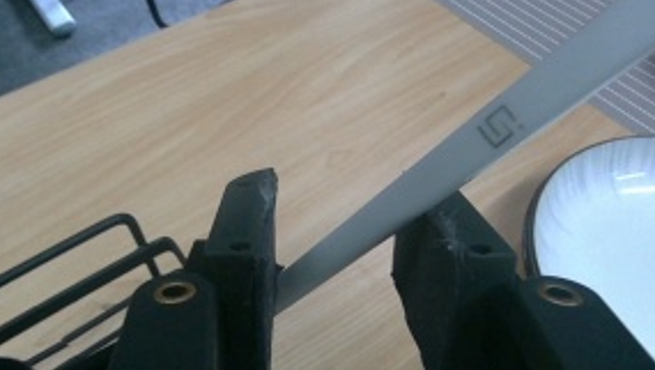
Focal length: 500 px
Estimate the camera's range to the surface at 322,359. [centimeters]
That's 25.3 cm.
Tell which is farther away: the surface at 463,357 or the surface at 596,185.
Farther: the surface at 596,185
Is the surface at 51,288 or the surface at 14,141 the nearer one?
The surface at 51,288 sits closer.
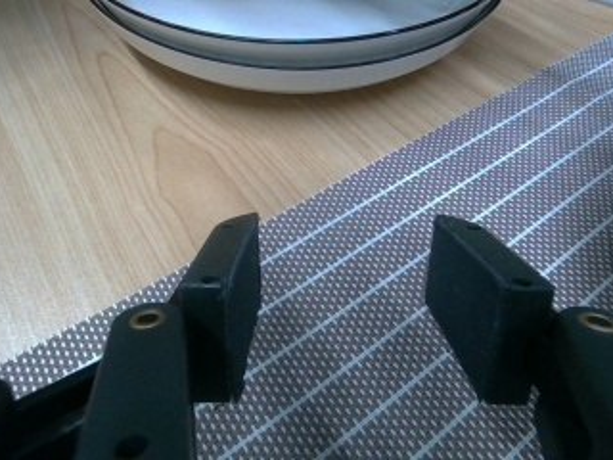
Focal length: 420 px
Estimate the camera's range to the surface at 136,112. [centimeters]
That's 16.1 cm.
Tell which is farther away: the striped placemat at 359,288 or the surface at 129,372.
Farther: the striped placemat at 359,288
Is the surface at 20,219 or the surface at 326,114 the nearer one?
The surface at 20,219 sits closer.
